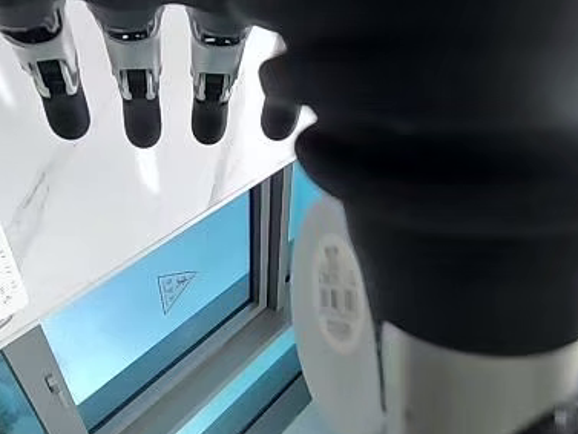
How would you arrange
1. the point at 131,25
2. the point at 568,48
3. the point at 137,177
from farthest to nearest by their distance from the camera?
the point at 137,177
the point at 131,25
the point at 568,48

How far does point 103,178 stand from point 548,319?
805mm

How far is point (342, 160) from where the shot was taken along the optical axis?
0.07 meters

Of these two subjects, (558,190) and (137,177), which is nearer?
(558,190)

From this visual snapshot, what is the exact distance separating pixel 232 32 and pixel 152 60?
0.03 meters

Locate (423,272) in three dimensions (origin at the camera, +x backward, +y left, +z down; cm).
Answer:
(-7.2, -1.9, 0.8)

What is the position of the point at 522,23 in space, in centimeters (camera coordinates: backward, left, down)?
(-4.8, -2.3, -2.0)

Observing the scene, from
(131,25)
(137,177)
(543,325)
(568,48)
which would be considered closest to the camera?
(568,48)

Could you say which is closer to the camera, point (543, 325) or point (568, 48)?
point (568, 48)

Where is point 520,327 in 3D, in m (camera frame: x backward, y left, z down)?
(-0.074, -0.033, 0.016)

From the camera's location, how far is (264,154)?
3.251ft

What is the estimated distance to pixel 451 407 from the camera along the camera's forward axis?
85 millimetres

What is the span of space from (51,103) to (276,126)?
9.7 cm

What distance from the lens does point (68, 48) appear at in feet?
0.43

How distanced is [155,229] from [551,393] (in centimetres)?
88.7

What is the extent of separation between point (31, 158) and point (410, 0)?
773mm

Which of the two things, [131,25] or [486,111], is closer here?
[486,111]

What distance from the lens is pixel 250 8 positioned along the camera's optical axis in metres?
0.07

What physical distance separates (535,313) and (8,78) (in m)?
0.73

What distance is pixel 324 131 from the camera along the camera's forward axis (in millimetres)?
70

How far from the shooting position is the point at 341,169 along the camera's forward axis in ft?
0.23

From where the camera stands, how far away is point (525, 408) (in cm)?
8.4

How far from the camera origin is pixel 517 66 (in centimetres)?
5.0
